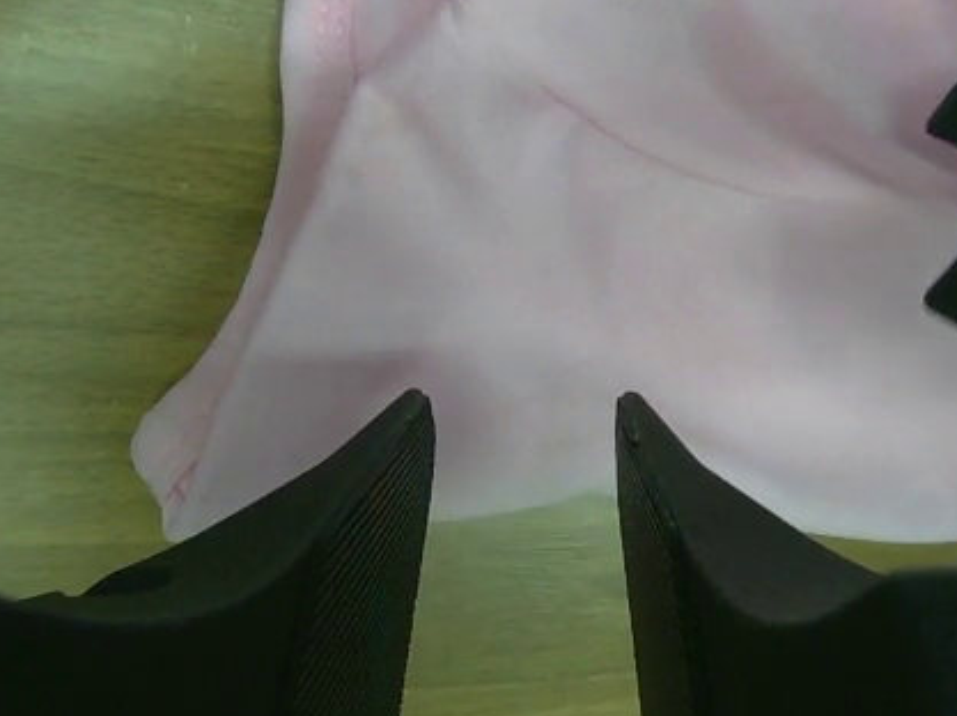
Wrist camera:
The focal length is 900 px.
Would you say the light pink fabric t-shirt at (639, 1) is left or right of the gripper?
right
I'd like the distance from the camera to the light pink fabric t-shirt. Report lengths in centimeters.
17.8
